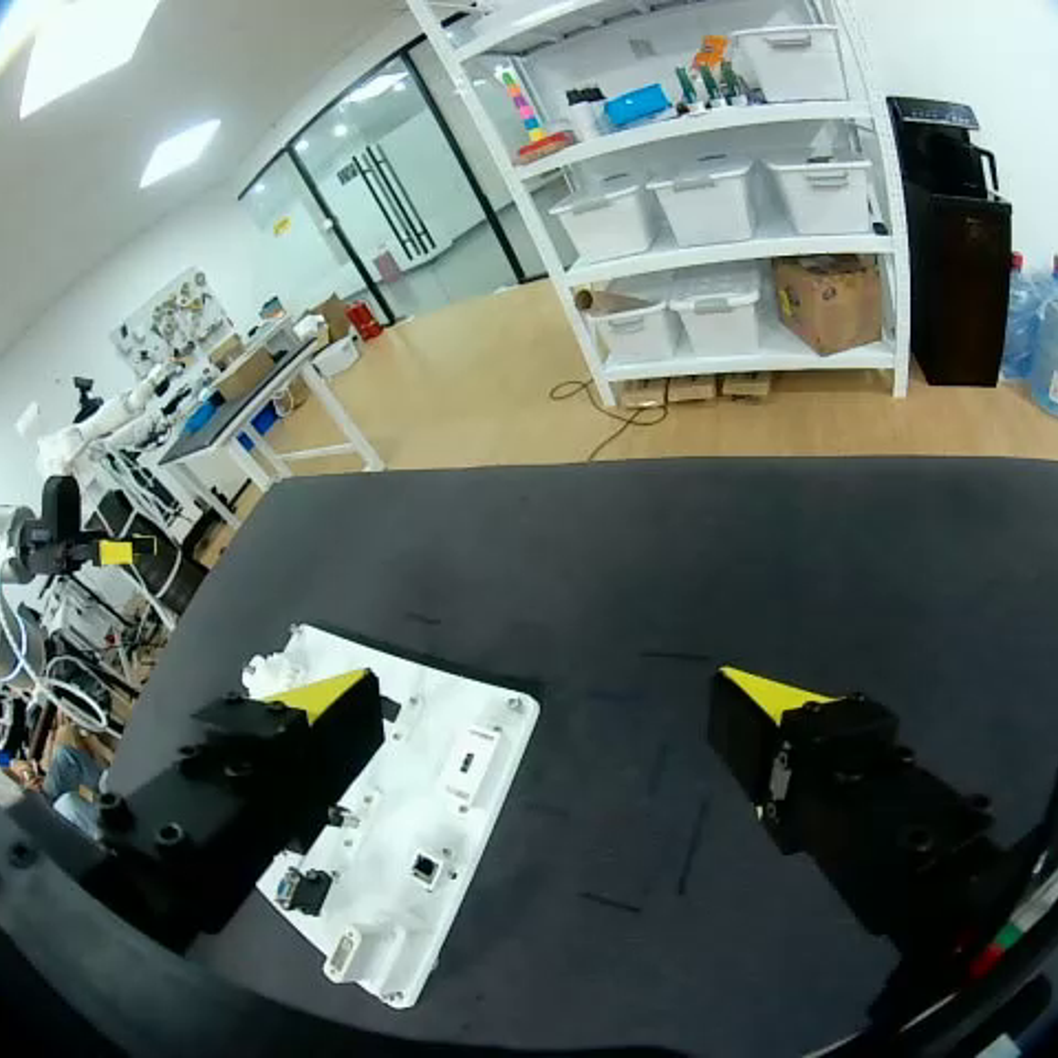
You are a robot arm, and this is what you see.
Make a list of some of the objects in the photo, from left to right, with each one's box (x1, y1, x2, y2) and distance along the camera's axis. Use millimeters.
1. cardboard box: [209, 335, 245, 370], 2574 mm
2. cardboard box: [216, 350, 276, 401], 1572 mm
3. white plastic panel: [245, 626, 540, 1010], 237 mm
4. cardboard box: [309, 295, 350, 344], 3340 mm
5. white plastic bin: [549, 174, 655, 262], 1220 mm
6. white plastic bin: [586, 273, 679, 364], 1498 mm
7. white storage shelf: [604, 315, 895, 381], 1343 mm
8. cardboard box: [617, 379, 668, 408], 1717 mm
9. white plastic bin: [646, 154, 754, 247], 1028 mm
10. cardboard box: [668, 375, 716, 403], 1565 mm
11. white plastic bin: [670, 264, 760, 357], 1314 mm
12. cardboard box: [721, 373, 774, 399], 1464 mm
13. white plastic bin: [765, 154, 871, 234], 864 mm
14. cardboard box: [774, 256, 882, 355], 1110 mm

